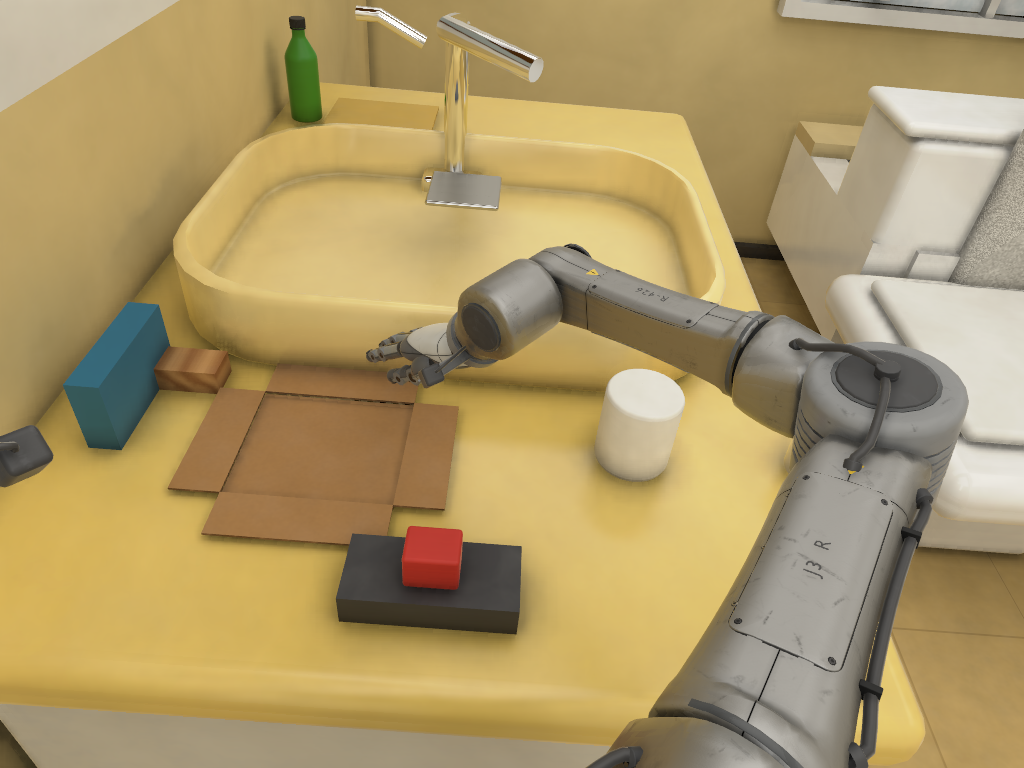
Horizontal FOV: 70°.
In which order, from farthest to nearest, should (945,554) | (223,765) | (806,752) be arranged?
1. (945,554)
2. (223,765)
3. (806,752)

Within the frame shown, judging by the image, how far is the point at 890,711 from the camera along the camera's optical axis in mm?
715

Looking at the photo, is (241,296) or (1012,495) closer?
(241,296)

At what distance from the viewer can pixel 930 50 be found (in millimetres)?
2647

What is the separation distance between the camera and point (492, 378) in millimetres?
1039

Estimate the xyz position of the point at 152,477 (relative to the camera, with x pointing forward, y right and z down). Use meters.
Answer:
(0.871, -0.424, 0.110)

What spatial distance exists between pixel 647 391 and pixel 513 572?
27.9 centimetres

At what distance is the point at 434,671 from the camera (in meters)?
0.711

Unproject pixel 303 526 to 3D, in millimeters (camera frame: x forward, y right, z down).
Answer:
(822, -232, 159)

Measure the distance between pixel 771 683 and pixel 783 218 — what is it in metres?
2.775

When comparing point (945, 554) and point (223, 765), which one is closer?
point (223, 765)

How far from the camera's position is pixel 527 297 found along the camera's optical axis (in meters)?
0.669

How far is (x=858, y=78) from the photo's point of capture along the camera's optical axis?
8.915ft

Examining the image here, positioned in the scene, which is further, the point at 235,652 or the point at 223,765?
the point at 223,765

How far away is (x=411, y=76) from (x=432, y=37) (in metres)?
0.164

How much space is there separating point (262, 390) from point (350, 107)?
1044mm

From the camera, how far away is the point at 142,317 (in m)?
0.942

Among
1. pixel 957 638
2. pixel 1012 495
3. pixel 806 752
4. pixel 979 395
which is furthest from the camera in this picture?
pixel 957 638

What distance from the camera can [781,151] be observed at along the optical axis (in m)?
2.902

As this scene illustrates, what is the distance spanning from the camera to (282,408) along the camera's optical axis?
38.32 inches

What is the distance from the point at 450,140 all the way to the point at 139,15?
0.552 metres

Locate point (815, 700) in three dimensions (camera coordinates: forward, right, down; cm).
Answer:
(34.0, 14.0, 14.6)

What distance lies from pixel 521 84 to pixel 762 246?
1.223 meters
